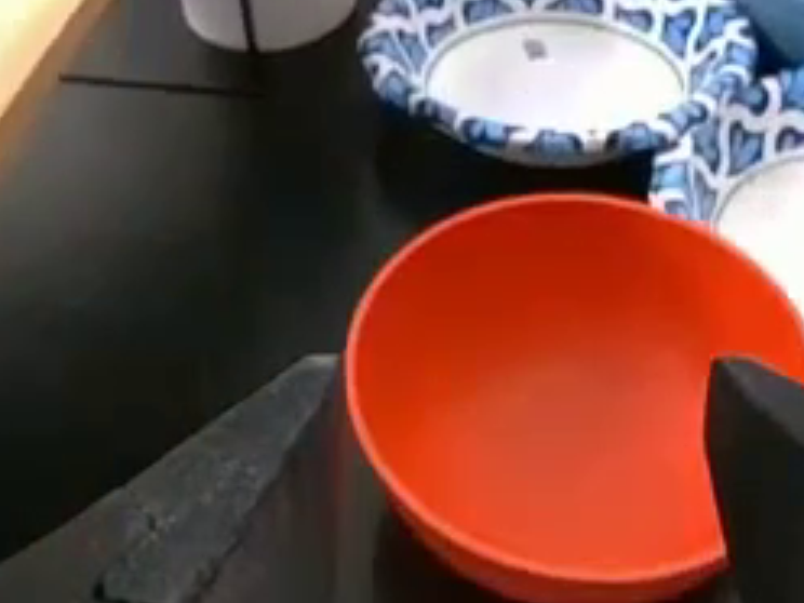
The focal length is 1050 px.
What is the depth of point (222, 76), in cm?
55.5
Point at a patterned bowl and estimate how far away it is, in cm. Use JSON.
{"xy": [559, 43], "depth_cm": 56.4}
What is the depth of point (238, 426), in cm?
8.7
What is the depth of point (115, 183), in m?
0.50
